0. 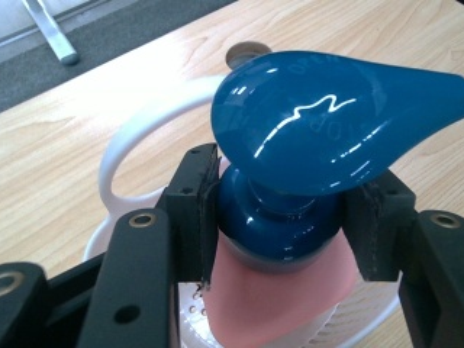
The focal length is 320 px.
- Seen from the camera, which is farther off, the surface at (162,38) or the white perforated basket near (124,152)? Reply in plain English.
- the surface at (162,38)
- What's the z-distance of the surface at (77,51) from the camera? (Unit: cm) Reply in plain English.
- 131.1 cm, roughly.
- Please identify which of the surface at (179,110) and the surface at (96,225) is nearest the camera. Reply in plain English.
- Pretty sure it's the surface at (179,110).
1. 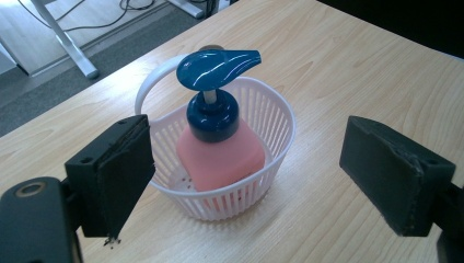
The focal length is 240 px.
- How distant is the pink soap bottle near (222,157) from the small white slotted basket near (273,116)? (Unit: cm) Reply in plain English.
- Estimated: 8.2 cm.
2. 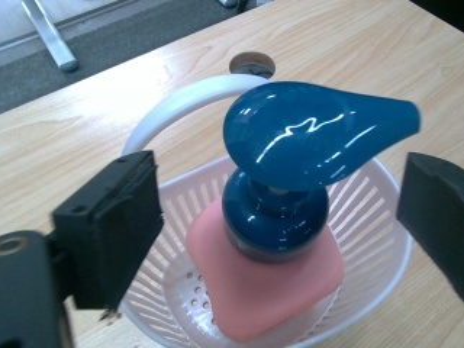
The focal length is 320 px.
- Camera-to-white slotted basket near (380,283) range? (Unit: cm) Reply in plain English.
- Somewhere near 13.3 cm.
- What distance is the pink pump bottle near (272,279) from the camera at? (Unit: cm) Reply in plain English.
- Roughly 12.0 cm from the viewpoint.
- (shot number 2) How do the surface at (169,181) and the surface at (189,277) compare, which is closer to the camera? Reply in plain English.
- I'd say the surface at (169,181).
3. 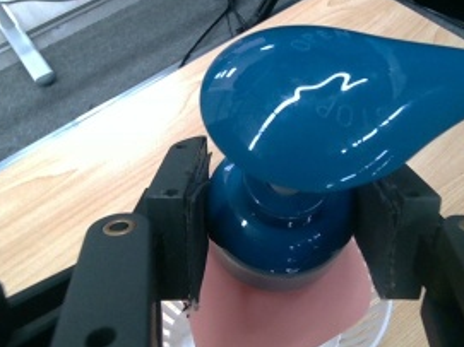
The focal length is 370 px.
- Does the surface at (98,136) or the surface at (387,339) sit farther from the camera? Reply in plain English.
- The surface at (98,136) sits farther back.
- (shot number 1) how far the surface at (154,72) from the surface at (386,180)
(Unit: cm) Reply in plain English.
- 15.8 cm or so.
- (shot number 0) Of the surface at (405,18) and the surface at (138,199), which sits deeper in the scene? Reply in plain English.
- The surface at (405,18) is the more distant one.
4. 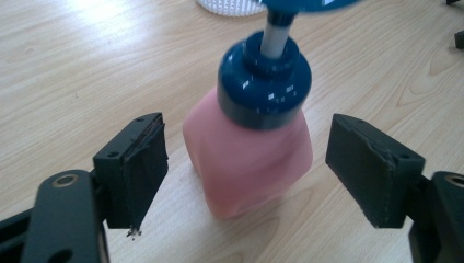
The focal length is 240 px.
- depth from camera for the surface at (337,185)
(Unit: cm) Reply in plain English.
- I'd estimate 20.7 cm.
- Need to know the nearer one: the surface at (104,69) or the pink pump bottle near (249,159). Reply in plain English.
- Looks like the pink pump bottle near (249,159).
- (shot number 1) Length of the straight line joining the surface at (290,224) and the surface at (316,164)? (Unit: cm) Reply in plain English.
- Around 7.9 cm, point to point.
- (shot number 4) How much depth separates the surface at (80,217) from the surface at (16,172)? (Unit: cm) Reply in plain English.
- 13.9 cm behind.
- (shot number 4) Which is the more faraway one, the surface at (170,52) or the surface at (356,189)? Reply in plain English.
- It would be the surface at (170,52).
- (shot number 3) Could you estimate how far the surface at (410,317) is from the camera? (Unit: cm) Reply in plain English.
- It's about 26.1 cm away.
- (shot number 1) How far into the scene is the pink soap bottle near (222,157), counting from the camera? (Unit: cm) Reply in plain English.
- Approximately 17.8 cm.
